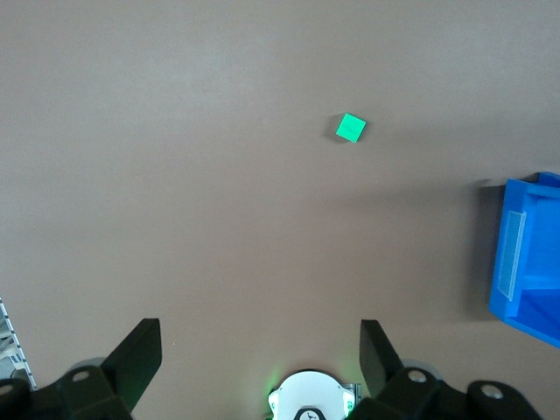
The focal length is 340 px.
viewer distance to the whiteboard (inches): not found
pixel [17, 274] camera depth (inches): 27
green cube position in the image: [350, 129]
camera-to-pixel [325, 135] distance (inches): 23
